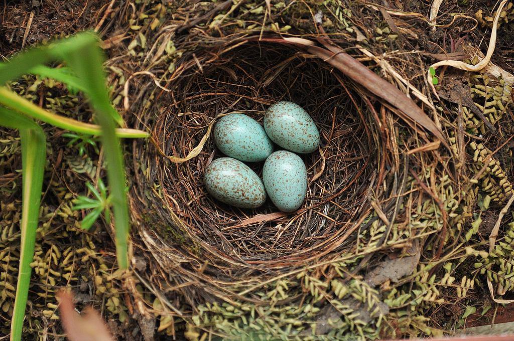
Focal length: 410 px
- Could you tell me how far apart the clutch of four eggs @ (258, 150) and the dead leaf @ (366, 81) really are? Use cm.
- About 5.4 centimetres
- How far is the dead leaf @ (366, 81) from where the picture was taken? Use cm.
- About 15.6 centimetres
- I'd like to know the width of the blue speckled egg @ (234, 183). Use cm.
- About 1.8 centimetres
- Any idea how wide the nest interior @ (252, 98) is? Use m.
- About 0.093 metres
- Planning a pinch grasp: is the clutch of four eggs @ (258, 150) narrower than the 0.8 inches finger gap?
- Nope
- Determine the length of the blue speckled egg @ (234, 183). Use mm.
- About 29 millimetres
